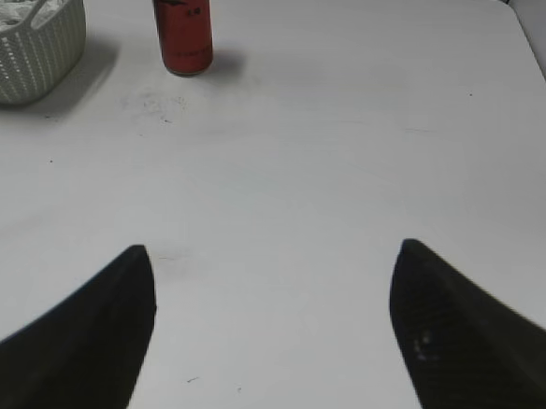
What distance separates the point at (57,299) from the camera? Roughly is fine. 13 in.
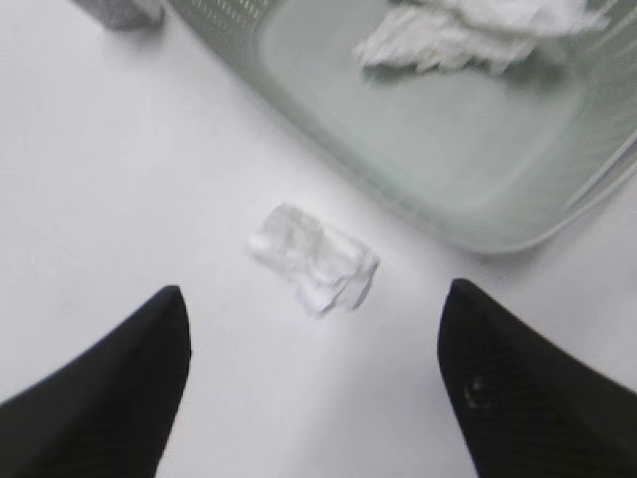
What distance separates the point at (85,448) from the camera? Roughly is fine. 3 in.
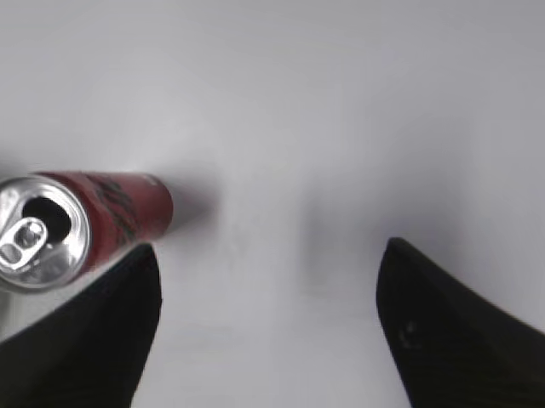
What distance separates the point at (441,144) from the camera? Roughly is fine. 12 in.
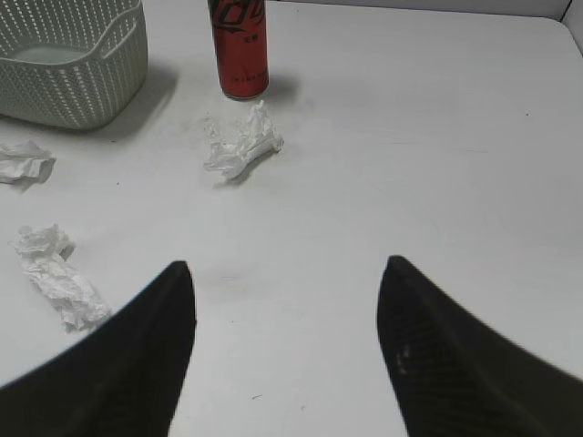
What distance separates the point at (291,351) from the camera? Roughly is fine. 13 in.
